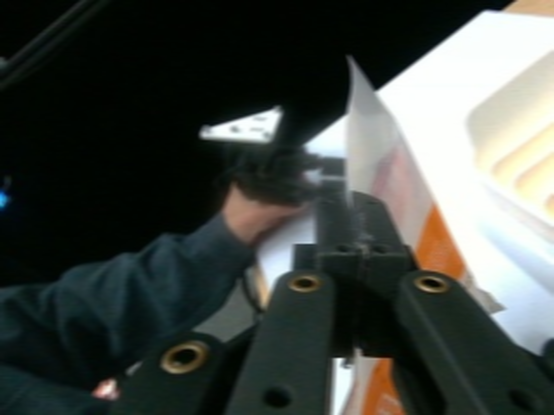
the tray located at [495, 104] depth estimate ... 30.8 centimeters
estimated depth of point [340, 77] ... 127.2 centimeters
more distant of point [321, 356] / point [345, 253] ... point [345, 253]
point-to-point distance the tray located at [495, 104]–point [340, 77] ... 102.9 centimeters
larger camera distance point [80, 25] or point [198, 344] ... point [80, 25]
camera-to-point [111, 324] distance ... 48.5 centimeters
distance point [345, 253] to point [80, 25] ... 122.6 centimeters
